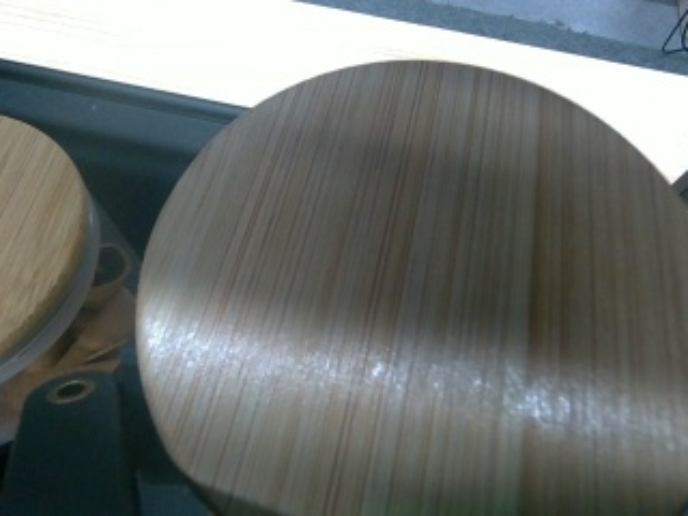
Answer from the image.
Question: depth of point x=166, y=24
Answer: Approximately 27.4 centimeters.

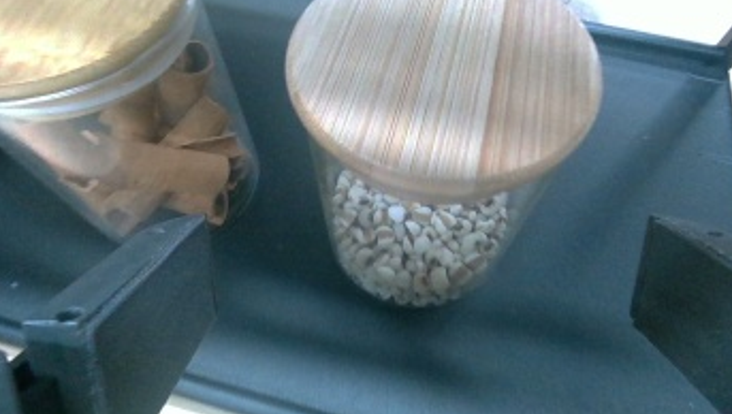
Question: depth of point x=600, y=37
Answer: Approximately 21.3 centimeters.

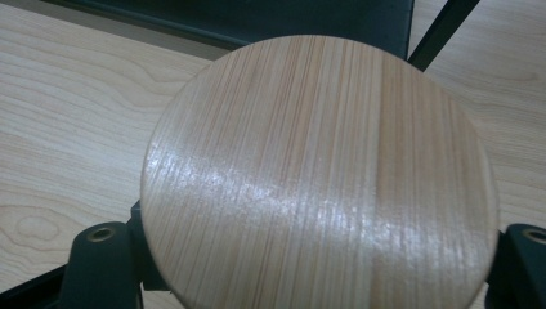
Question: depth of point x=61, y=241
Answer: Approximately 15.7 centimeters.

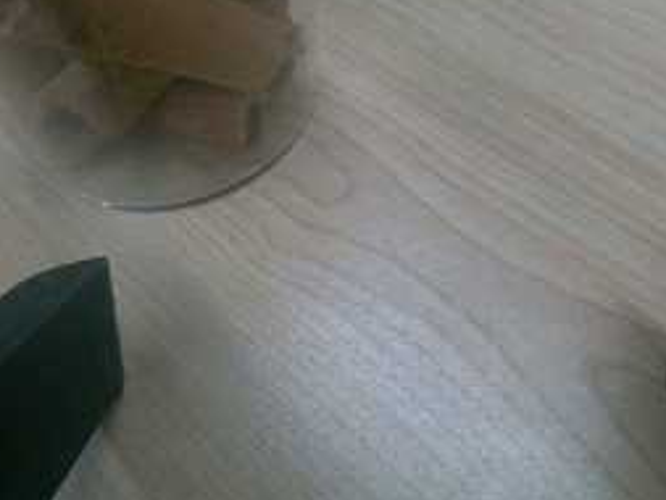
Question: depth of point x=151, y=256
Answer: Approximately 10.8 centimeters.

